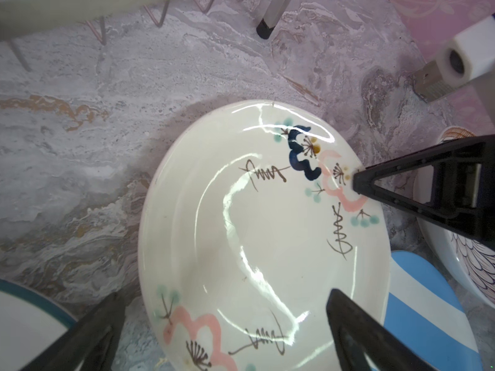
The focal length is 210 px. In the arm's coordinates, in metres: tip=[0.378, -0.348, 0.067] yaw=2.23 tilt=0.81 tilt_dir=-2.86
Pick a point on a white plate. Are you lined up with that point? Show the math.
White plate: at (251, 206)
Going straight down, the gripper lands at: (201, 287)
Offset right in the image ≈ 0.040 m
Offset up in the image ≈ 0.050 m
Image right, in the arm's axes = (cos(yaw), sin(yaw)) = (cos(2.23), sin(2.23)) = (-0.612, 0.790)
Image up, in the arm's axes = (-sin(yaw), cos(yaw)) = (-0.790, -0.612)
Move = offset right × image right + offset up × image up = 0.040 × (-0.612, 0.790) + 0.050 × (-0.790, -0.612) = (-0.064, 0.001) m
Target = tip + move = (0.378, -0.348) + (-0.064, 0.001) = (0.314, -0.347) m
Length of the move = √((-0.064)² + 0.001²) = 0.064 m
Lined up (within 0.02 m)? 0.064 ≥ 0.02, so no
